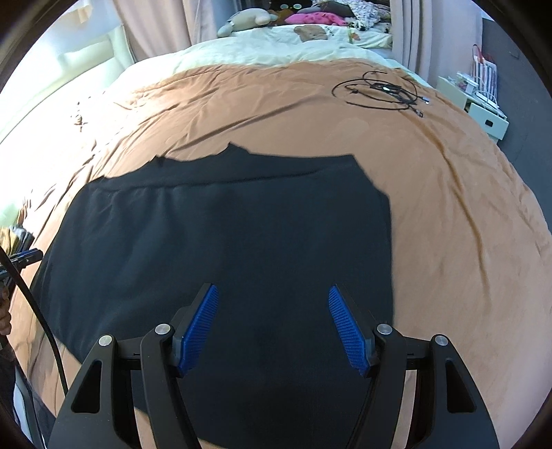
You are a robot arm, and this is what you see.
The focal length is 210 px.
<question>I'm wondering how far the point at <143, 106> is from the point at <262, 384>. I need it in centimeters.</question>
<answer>It comes to 97.7 cm.</answer>
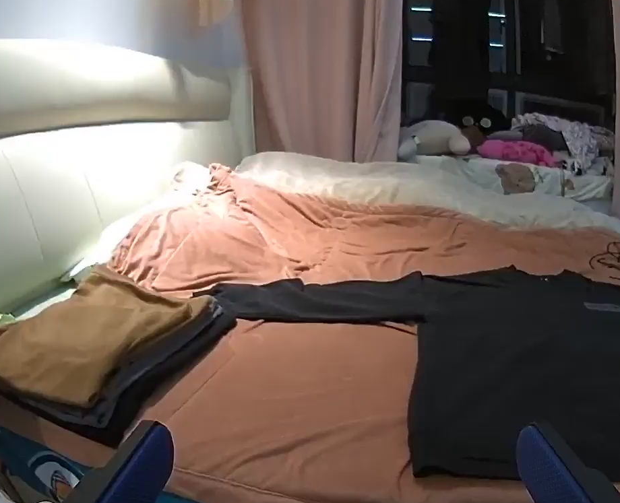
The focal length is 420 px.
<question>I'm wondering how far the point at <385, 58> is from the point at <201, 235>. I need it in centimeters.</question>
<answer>It comes to 128.8 cm.</answer>
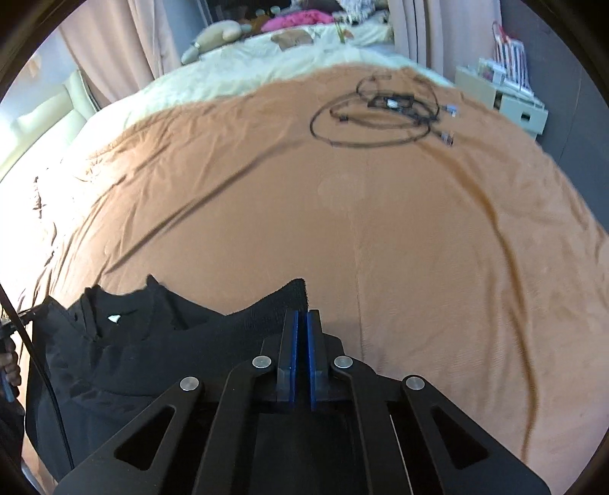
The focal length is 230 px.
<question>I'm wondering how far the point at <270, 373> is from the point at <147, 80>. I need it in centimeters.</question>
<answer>It comes to 152.7 cm.</answer>
